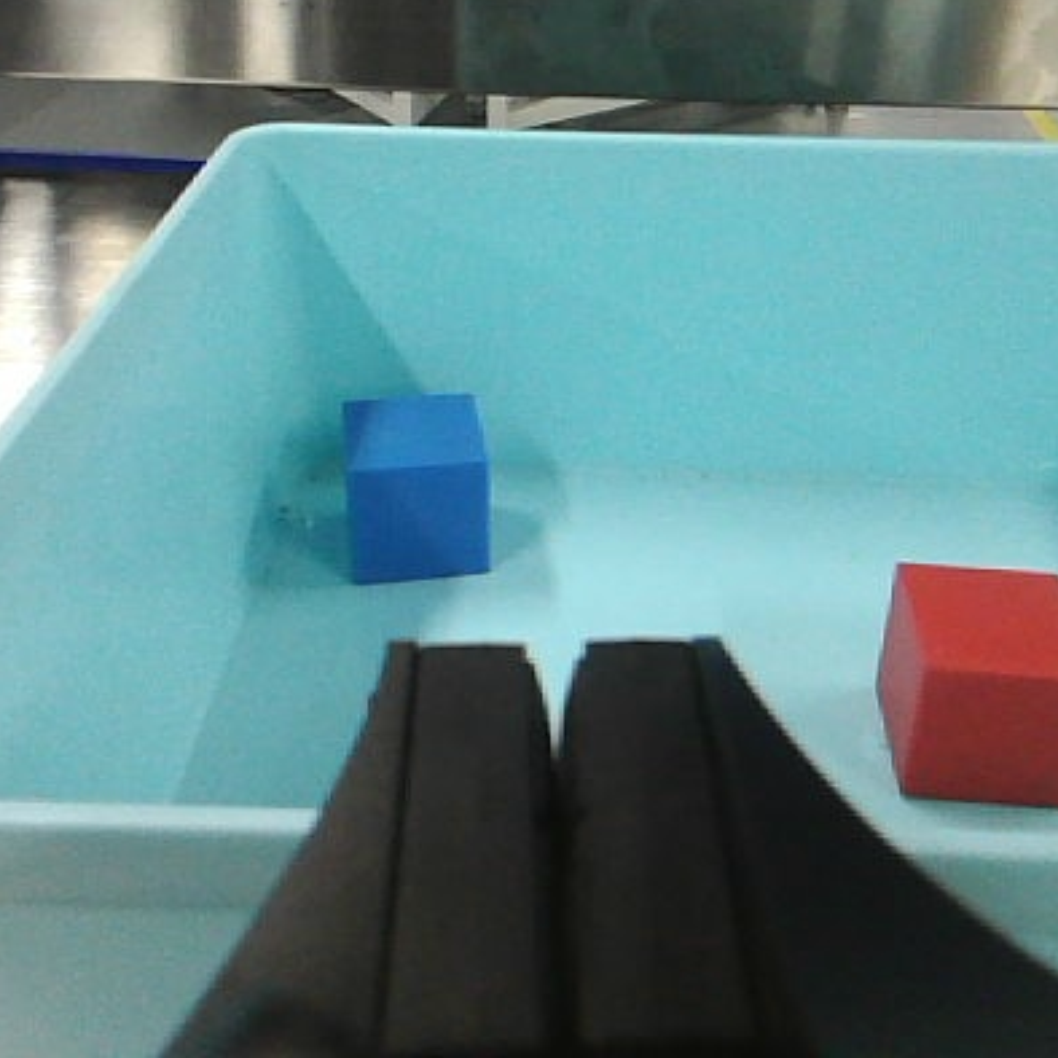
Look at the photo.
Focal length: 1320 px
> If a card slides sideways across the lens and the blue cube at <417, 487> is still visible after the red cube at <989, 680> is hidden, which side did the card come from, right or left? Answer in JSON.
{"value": "right"}
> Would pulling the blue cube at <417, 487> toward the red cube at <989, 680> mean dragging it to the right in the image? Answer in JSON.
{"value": "yes"}
